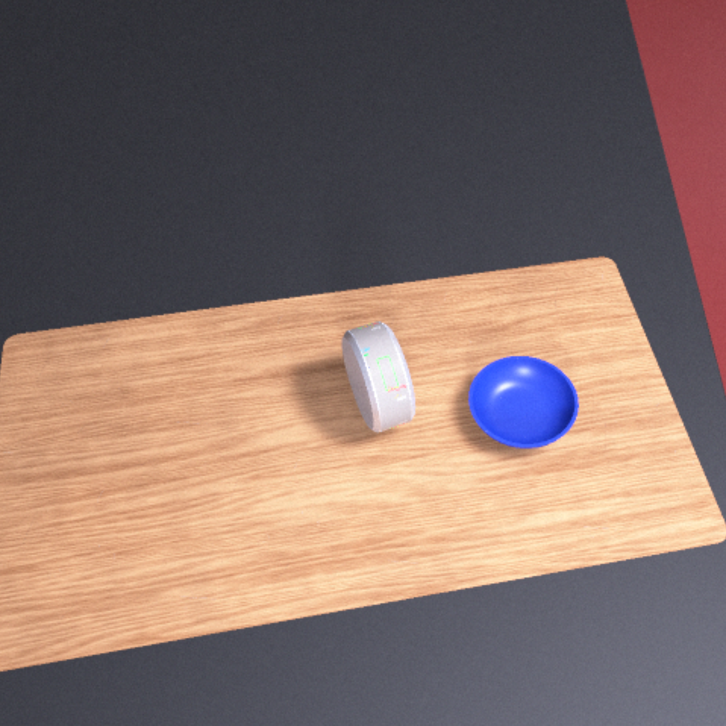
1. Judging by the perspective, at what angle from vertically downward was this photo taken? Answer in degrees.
36
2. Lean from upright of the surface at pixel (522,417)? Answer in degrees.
90
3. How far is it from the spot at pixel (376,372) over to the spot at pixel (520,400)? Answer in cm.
14.2
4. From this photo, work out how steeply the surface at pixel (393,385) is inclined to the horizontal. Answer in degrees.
48
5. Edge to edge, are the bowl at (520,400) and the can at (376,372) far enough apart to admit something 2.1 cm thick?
Yes.
